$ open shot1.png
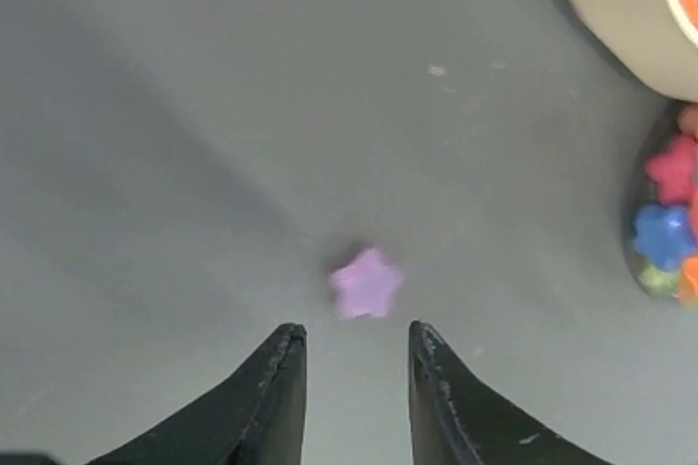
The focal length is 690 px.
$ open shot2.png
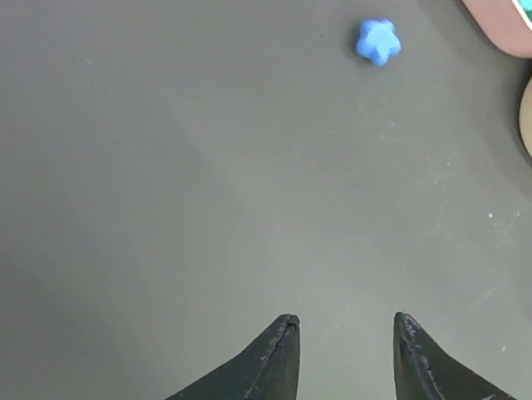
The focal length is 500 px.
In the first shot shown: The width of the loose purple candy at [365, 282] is 2.1 centimeters.
